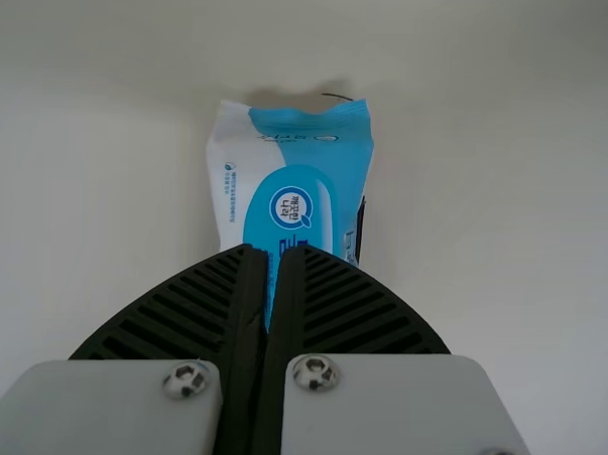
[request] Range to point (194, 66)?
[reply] 22.0cm
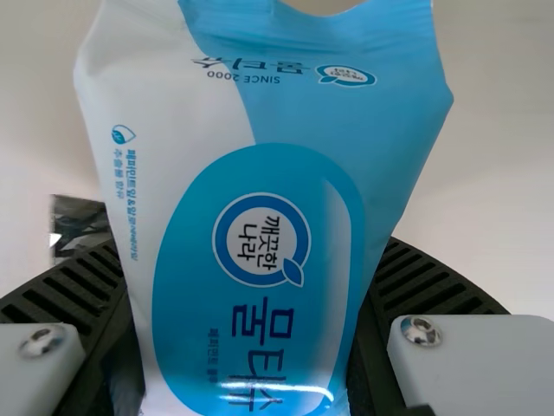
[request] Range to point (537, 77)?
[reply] 13.7cm
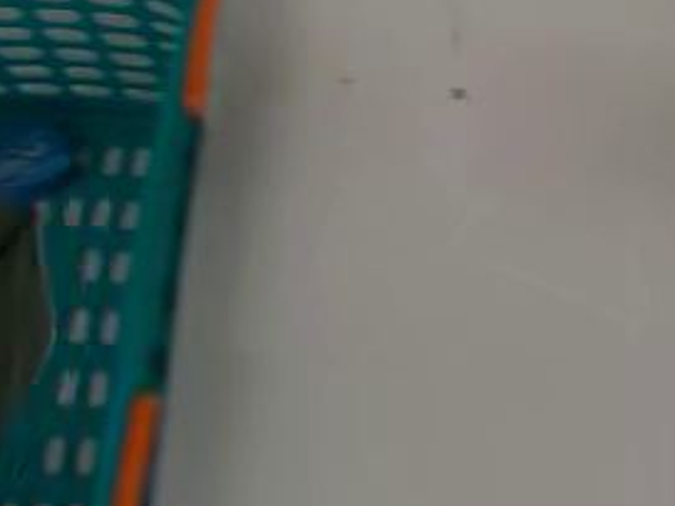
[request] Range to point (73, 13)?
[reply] 55.8cm
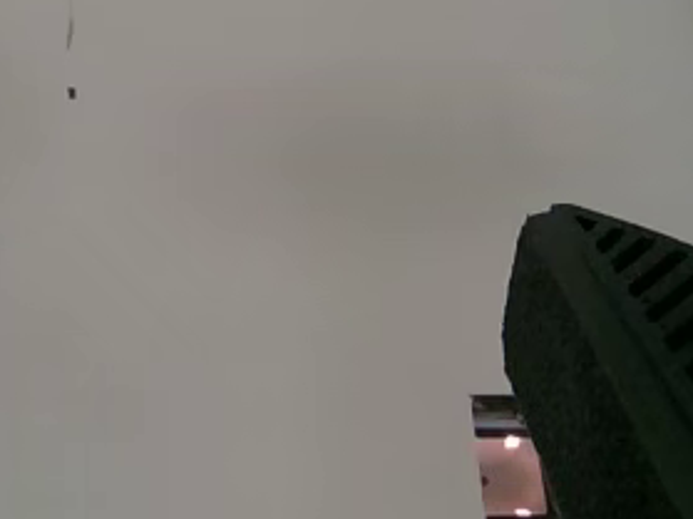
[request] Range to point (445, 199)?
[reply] 50.1cm
